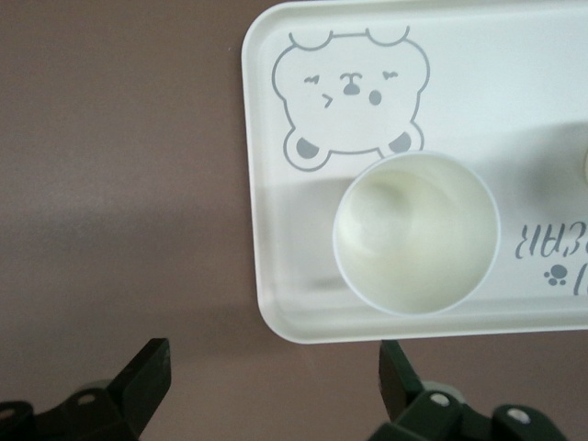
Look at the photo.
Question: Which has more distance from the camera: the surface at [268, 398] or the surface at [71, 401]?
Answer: The surface at [268, 398] sits farther back.

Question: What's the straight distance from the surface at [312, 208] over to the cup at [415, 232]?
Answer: Roughly 7.2 cm.

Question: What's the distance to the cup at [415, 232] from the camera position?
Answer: 24.2 cm or so.

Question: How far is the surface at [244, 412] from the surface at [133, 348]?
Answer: Roughly 9.5 cm in a straight line.

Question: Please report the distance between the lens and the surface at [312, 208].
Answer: That's 24.3 cm.

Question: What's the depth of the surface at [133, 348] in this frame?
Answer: Roughly 25.9 cm.

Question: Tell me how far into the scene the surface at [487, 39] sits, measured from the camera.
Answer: Maybe 23.0 cm.

